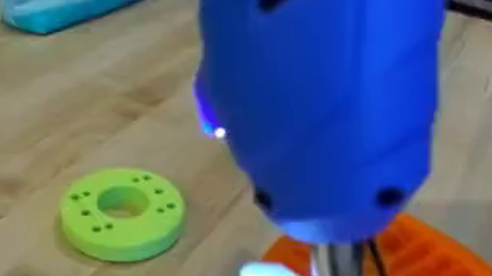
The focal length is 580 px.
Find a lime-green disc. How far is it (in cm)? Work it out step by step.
Position in the image: (119, 205)
Endpoints: (61, 214), (184, 214)
Apparent span = 184 - 61 = 123 px
True span ≈ 8.6 cm
Distance = focal length * true span / apparent span = 580 * 8.6 / 123 = 40.6 cm
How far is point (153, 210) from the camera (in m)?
0.413
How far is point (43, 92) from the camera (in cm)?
56.9
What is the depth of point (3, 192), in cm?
44.2
